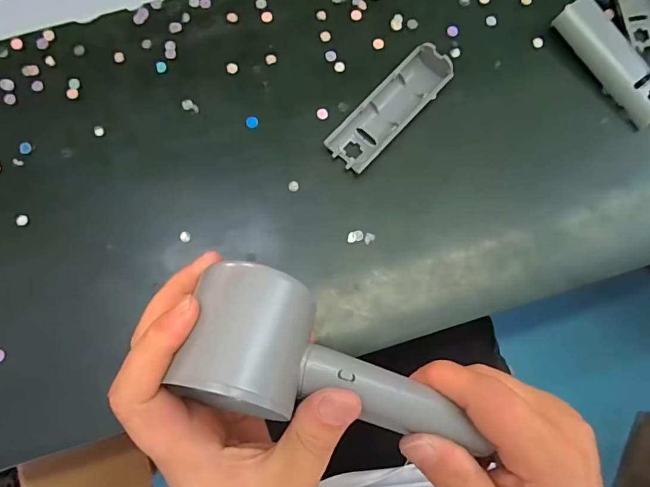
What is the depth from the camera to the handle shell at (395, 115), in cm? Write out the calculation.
Edge pixels: (340, 159), (445, 55)
True size across the view ≈ 10.7 cm
Size in pixels = √((445 − 340)² + (159 − 55)²) = 148 px
Focal length ≈ 450 px
Distance from the camera = focal length × true size ÷ size in pixels = 450 × 10.7 ÷ 148 = 32.5 cm
